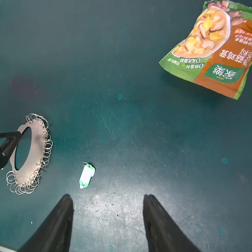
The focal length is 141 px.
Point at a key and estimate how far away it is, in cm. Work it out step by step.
Location: (86, 175)
Endpoints: (85, 187), (89, 163)
Size in the image = √((89 − 85)² + (187 − 163)²) = 24 px
True size ≈ 5.1 cm
Distance from the camera = focal length × true size / size in the image = 141 × 5.1 / 24 = 30.0 cm
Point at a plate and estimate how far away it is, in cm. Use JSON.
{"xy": [36, 148], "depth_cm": 36.9}
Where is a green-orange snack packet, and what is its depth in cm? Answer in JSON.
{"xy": [222, 50], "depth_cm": 23.3}
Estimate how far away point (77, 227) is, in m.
0.309
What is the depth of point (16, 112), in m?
0.414
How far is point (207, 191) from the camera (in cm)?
23.6
